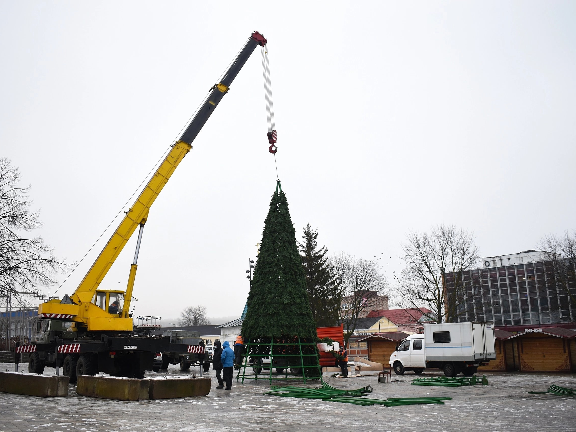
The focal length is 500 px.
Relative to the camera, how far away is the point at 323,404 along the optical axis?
12538 millimetres

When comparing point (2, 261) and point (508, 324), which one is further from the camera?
point (508, 324)

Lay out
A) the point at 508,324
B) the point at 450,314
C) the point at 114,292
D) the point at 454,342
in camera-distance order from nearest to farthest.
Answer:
the point at 114,292
the point at 454,342
the point at 450,314
the point at 508,324

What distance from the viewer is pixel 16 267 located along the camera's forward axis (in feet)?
92.2

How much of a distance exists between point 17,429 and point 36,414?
1878 millimetres

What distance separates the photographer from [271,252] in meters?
21.0

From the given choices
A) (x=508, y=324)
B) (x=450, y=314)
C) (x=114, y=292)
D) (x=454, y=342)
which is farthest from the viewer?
(x=508, y=324)

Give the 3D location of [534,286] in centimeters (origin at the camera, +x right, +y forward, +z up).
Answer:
(3504, 7156, -1000)

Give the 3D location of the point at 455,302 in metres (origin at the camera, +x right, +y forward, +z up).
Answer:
(12.62, 37.89, -6.56)

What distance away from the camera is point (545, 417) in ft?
34.0

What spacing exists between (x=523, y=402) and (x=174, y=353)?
54.0 feet

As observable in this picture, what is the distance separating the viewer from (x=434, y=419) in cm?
1007

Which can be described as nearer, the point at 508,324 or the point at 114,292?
the point at 114,292

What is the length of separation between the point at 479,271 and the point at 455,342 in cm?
2714

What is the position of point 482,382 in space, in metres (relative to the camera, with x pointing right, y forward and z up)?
(7.55, 19.49, -6.44)

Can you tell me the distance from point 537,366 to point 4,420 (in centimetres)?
2836

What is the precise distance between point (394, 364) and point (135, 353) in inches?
611

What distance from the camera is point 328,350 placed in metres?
23.7

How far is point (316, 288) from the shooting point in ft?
144

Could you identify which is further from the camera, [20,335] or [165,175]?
[20,335]

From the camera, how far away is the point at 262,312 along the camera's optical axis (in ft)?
66.3

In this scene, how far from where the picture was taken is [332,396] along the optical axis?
45.2 feet

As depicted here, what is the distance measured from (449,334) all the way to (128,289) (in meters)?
15.8
